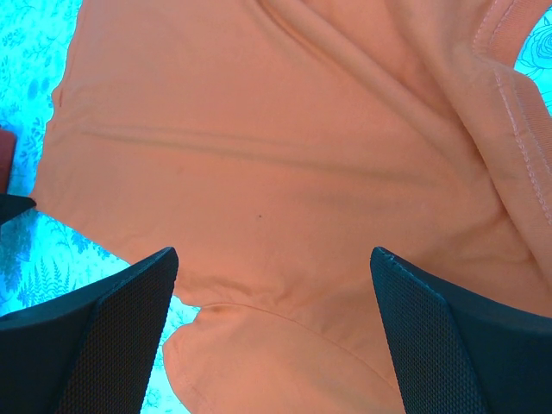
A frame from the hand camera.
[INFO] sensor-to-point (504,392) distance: 0.063 m
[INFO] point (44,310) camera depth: 0.080 m
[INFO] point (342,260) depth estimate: 0.236 m
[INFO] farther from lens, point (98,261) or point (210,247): Point (98,261)
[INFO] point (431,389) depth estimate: 0.090 m
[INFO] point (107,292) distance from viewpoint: 0.092 m
